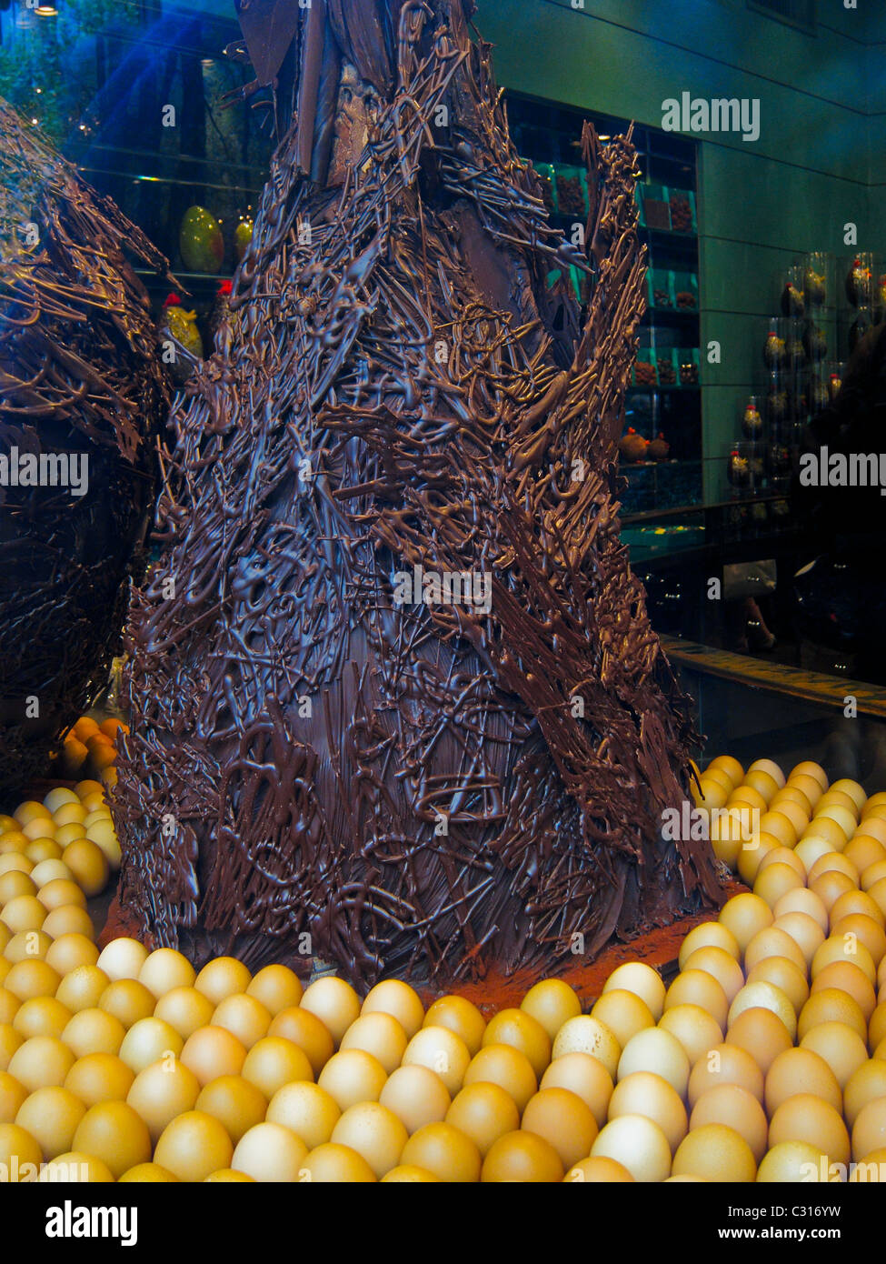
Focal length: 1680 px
How wide is the golden egg located at [164, 1094], so I know how far to open the claw? Answer in cm.
4.3
camera to the golden egg located at [164, 1094] distance pls
Answer in cm.
115.5
